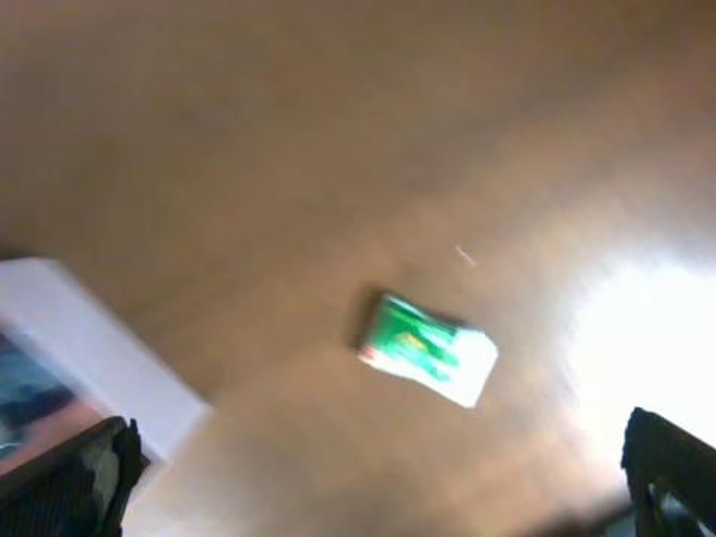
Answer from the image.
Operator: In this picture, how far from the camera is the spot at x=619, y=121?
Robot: Roughly 370 mm
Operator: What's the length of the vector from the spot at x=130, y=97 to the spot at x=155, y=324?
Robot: Roughly 184 mm
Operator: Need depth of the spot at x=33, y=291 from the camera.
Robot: Roughly 367 mm
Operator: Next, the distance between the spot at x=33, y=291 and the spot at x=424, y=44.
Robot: Roughly 353 mm
